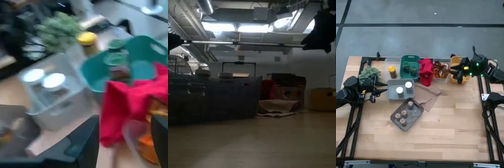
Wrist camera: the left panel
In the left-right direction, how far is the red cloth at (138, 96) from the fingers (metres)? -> 0.04 metres right
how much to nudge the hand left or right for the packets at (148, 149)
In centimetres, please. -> 6 centimetres right
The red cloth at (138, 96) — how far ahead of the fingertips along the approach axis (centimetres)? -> 18 centimetres
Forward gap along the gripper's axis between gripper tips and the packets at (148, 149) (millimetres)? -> 146 millimetres
